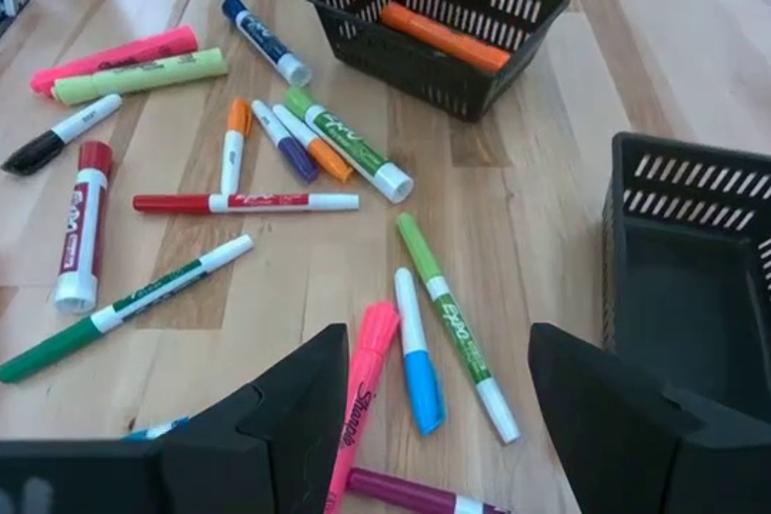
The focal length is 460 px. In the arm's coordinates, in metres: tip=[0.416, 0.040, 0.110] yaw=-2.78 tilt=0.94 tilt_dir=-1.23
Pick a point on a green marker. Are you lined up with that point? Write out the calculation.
Green marker: at (424, 259)
Where the gripper would land if lowered vertically: (410, 449)
Gap right in the picture ≈ 0.008 m
Gap up in the picture ≈ 0.098 m
Picture right, in the arm's axes = (cos(yaw), sin(yaw)) = (cos(-2.78), sin(-2.78)) = (-0.935, -0.354)
Picture up, in the arm's axes = (-sin(yaw), cos(yaw)) = (0.354, -0.935)
Move = gap right × picture right + gap up × picture up = 0.008 × (-0.935, -0.354) + 0.098 × (0.354, -0.935) = (0.027, -0.094) m
Target = tip + move = (0.416, 0.040) + (0.027, -0.094) = (0.443, -0.054) m
Distance to move = √(0.027² + (-0.094)²) = 0.098 m
Lined up (within 0.02 m)? 0.098 ≥ 0.02, so no
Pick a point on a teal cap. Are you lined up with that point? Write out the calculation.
Teal cap: at (297, 102)
Where the gripper would land if lowered vertically: (410, 449)
Gap right in the picture ≈ -0.077 m
Gap up in the picture ≈ 0.221 m
Picture right, in the arm's axes = (cos(yaw), sin(yaw)) = (cos(-2.78), sin(-2.78)) = (-0.935, -0.354)
Picture up, in the arm's axes = (-sin(yaw), cos(yaw)) = (0.354, -0.935)
Move = gap right × picture right + gap up × picture up = -0.077 × (-0.935, -0.354) + 0.221 × (0.354, -0.935) = (0.150, -0.179) m
Target = tip + move = (0.416, 0.040) + (0.150, -0.179) = (0.566, -0.139) m
Distance to move = √(0.150² + (-0.179)²) = 0.234 m
Lined up (within 0.02 m)? 0.234 ≥ 0.02, so no
